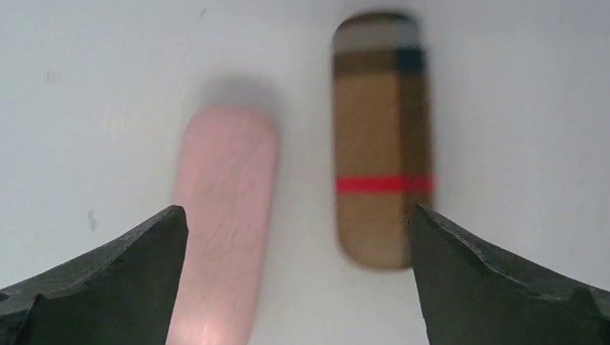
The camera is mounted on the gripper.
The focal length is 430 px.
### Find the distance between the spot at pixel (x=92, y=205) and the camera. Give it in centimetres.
Approximately 30.4 cm.

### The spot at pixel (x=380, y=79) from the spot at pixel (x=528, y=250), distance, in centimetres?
Approximately 14.9 cm.

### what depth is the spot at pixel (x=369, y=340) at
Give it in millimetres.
Approximately 287 mm.

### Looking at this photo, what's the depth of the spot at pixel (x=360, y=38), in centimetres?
Approximately 26.1 cm.

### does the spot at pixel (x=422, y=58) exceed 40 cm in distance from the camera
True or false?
False.

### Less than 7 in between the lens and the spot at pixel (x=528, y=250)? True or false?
False.

